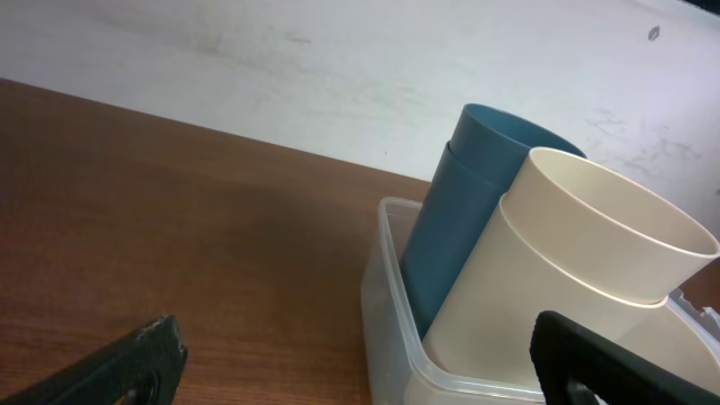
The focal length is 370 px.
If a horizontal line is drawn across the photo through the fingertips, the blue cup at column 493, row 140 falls above it.
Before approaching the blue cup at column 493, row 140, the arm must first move 0.080 metres to the right and 0.009 metres up.
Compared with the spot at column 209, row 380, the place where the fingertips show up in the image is higher.
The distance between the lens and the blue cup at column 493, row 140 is 0.221 metres.
